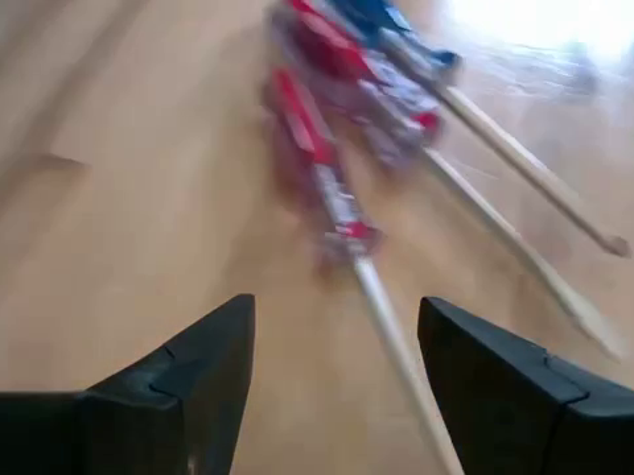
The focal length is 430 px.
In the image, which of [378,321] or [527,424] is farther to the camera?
[378,321]

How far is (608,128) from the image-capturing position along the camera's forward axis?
0.22 m

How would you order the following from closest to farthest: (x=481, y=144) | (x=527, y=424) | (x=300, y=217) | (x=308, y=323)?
(x=527, y=424)
(x=308, y=323)
(x=300, y=217)
(x=481, y=144)

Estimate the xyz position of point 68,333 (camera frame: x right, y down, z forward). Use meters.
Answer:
(-0.090, 0.035, 0.147)

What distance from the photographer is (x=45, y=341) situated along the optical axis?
0.474 feet

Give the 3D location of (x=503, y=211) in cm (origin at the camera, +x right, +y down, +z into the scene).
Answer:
(8.0, -1.1, 18.9)

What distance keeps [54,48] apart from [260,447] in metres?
0.22

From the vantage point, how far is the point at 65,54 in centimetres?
21.5

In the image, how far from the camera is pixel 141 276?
16.0cm

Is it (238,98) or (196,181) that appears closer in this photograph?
(196,181)

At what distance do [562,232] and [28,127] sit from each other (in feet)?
0.80

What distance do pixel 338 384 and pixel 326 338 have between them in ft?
0.05

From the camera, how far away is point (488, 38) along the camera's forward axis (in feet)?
0.81

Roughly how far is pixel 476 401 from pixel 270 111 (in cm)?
16.6

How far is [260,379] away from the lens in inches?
5.75

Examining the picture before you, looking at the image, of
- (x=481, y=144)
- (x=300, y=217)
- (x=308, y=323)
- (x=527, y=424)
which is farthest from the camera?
(x=481, y=144)

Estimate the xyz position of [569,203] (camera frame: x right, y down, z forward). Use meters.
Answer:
(0.110, -0.015, 0.195)

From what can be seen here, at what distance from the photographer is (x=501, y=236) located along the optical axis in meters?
0.18

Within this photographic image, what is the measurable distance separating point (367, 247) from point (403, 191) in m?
0.03

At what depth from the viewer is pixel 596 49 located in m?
0.25

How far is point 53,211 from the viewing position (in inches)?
6.69

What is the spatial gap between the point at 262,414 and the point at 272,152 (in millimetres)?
112

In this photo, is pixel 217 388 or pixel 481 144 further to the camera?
pixel 481 144
